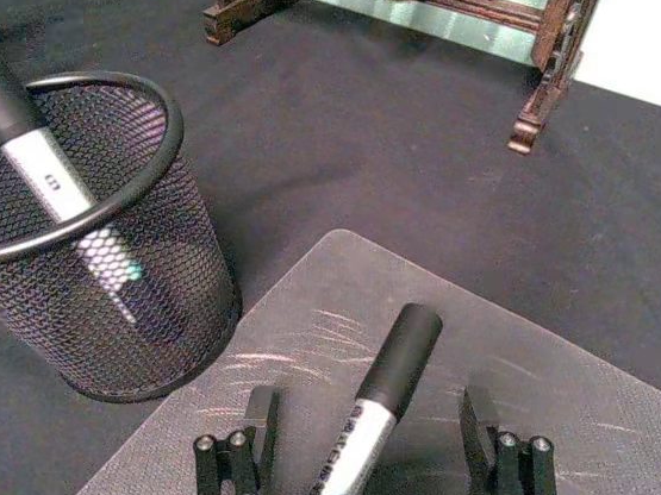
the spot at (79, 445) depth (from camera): 18.2 centimetres
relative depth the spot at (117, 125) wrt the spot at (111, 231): 4.6 centimetres
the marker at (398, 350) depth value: 18.1 centimetres
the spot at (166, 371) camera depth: 18.6 centimetres
